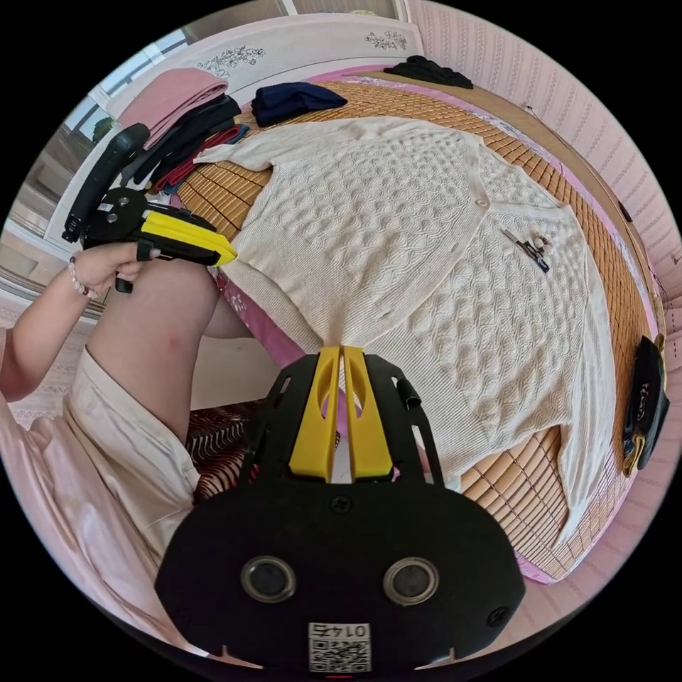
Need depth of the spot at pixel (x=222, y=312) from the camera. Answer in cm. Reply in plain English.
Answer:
The range from the camera to the spot at pixel (x=222, y=312) is 40.2 cm.
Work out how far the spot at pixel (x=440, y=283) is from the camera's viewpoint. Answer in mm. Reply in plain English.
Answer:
From the viewpoint of this photo, the spot at pixel (x=440, y=283) is 211 mm away.
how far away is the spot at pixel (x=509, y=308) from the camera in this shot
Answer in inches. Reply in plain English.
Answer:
The spot at pixel (x=509, y=308) appears at a camera distance of 7.8 in.
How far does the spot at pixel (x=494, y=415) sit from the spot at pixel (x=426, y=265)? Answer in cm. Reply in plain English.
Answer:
The spot at pixel (x=426, y=265) and the spot at pixel (x=494, y=415) are 19.4 cm apart.
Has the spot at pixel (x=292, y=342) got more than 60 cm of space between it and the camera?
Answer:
No.
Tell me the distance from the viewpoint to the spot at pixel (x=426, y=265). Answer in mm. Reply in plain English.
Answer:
The spot at pixel (x=426, y=265) sits 215 mm from the camera.
